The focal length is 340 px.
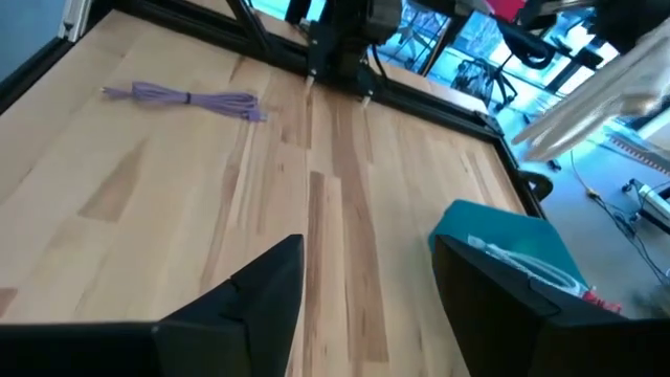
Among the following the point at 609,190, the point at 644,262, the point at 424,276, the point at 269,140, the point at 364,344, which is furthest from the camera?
the point at 609,190

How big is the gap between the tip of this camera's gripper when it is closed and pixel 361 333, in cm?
25.2

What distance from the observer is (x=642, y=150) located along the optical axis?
3.83 meters

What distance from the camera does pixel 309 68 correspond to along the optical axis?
560mm

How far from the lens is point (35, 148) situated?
313 mm

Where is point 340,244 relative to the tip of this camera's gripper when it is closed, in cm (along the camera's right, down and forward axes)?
(-1.2, 4.5, 27.9)

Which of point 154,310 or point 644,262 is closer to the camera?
point 154,310

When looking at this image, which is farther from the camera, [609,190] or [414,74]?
[609,190]

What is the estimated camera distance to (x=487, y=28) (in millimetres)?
3233

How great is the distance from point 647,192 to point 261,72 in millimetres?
3673

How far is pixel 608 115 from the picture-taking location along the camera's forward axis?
0.21 metres

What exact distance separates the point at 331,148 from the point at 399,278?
20.6 cm

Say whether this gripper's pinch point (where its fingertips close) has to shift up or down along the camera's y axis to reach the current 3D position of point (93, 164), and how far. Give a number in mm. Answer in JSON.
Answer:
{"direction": "up", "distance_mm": 42}

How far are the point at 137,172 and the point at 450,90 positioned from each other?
682mm

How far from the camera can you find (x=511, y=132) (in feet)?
9.84

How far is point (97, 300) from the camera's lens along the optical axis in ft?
0.85

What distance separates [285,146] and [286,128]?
0.04 metres

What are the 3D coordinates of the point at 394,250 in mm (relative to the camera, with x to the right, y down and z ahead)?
(64, 75, 416)

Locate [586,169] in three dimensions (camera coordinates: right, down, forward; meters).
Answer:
(2.232, -0.183, 3.069)

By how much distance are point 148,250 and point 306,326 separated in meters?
0.16

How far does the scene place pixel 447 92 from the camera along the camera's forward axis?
781 millimetres

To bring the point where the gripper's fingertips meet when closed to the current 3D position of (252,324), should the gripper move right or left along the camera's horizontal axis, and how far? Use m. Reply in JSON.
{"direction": "left", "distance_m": 0.027}

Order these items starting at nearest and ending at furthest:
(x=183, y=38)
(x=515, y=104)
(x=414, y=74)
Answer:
(x=183, y=38), (x=414, y=74), (x=515, y=104)

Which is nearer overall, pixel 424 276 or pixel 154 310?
pixel 154 310

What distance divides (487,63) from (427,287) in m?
3.39

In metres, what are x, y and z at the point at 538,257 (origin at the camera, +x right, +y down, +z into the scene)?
(0.277, 0.096, 0.476)

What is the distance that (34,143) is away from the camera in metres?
0.32
